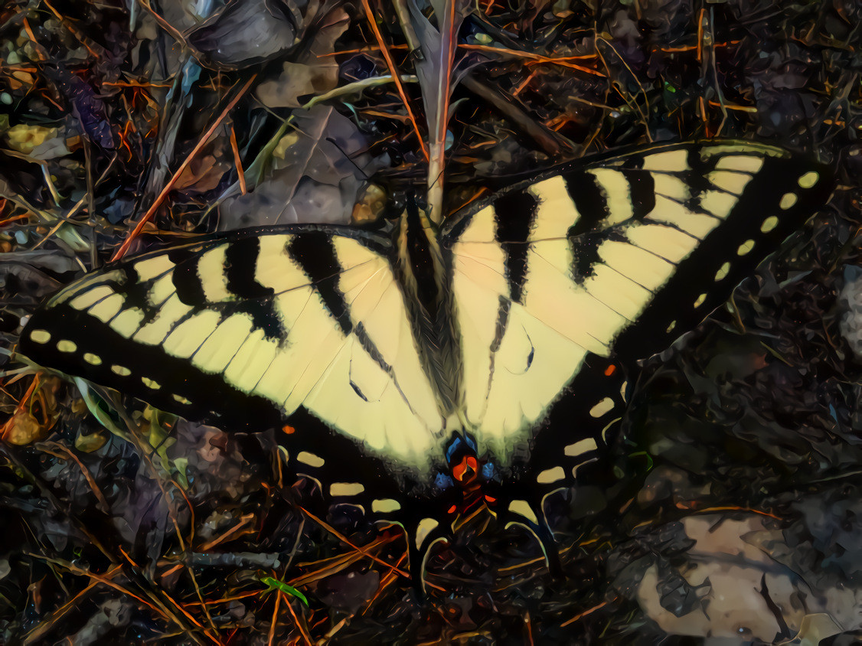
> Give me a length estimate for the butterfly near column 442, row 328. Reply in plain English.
Along its longest axis, the butterfly near column 442, row 328 measures 89mm.
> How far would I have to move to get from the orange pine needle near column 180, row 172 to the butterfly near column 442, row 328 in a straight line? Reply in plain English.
The 3D distance between the orange pine needle near column 180, row 172 and the butterfly near column 442, row 328 comes to 40mm.
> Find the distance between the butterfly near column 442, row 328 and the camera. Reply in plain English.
The butterfly near column 442, row 328 is at a depth of 84mm.
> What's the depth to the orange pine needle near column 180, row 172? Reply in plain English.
The distance from the camera to the orange pine needle near column 180, row 172 comes out to 96mm.
